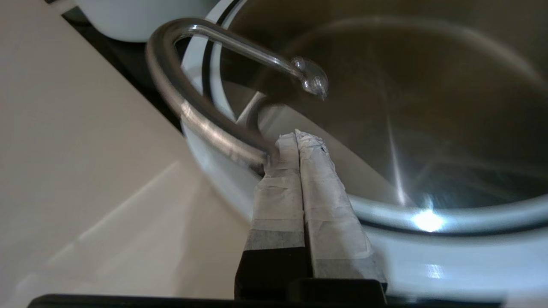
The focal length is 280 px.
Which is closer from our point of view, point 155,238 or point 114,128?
point 155,238

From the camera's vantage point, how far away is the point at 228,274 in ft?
0.80

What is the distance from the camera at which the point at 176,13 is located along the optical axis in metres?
0.41

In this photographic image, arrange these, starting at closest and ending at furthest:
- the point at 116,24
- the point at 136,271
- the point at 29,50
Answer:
1. the point at 136,271
2. the point at 116,24
3. the point at 29,50

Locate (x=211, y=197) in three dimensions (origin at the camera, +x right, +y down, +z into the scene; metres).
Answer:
(-0.067, 0.045, 0.290)

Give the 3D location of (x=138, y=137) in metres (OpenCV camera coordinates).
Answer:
(-0.175, -0.023, 0.350)

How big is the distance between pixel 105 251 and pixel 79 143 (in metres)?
0.17

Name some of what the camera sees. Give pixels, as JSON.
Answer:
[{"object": "handle", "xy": [188, 115]}]

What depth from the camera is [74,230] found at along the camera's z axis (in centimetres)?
29.1

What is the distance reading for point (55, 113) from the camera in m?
0.41

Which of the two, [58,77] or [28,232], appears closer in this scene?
[28,232]

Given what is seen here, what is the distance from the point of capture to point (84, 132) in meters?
0.37

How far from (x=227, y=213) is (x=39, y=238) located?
0.682ft

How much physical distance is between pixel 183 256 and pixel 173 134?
0.15 meters

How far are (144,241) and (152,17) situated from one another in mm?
328

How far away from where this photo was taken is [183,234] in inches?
10.63

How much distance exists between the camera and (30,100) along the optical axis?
435 millimetres

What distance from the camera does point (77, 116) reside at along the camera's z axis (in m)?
0.39
